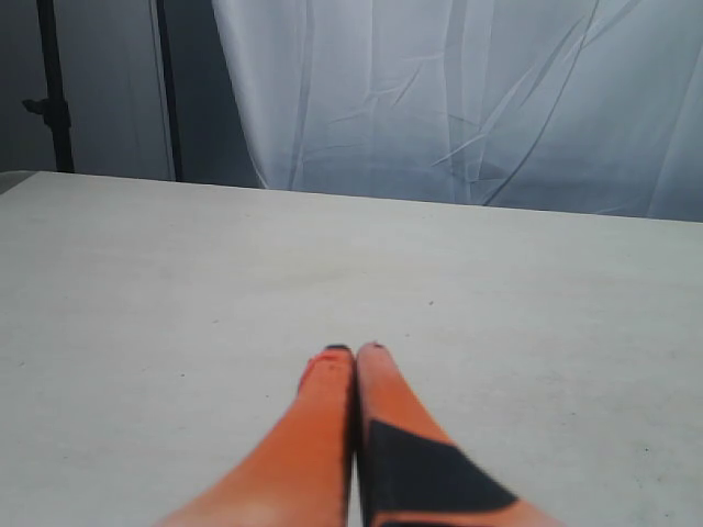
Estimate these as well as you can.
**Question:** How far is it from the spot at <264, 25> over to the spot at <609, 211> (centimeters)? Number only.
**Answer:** 54.0

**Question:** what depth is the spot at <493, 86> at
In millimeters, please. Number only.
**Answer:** 705

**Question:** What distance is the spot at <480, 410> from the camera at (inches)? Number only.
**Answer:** 14.8

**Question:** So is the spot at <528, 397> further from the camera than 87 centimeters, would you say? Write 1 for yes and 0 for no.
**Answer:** 0

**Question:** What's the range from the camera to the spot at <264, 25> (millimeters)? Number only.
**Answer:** 680

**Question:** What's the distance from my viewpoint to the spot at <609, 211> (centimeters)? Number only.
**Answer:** 78.2

